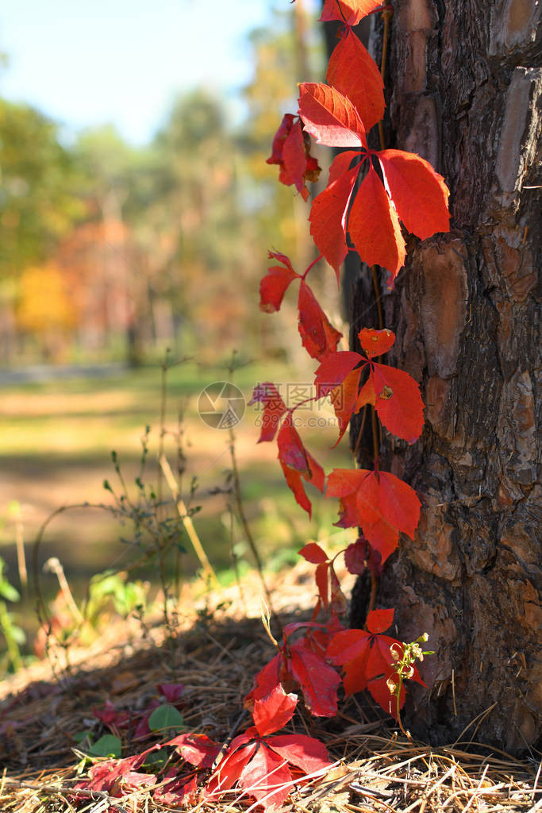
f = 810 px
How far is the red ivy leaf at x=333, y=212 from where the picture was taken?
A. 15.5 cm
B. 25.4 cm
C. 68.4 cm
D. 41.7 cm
D

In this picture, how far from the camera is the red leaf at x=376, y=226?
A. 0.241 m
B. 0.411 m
B

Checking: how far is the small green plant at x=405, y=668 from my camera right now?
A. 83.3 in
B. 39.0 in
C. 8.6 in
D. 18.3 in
D

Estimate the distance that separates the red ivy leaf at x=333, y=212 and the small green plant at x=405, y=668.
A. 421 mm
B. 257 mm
B

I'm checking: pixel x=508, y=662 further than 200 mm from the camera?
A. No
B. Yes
B

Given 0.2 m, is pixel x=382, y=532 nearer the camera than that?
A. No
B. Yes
A

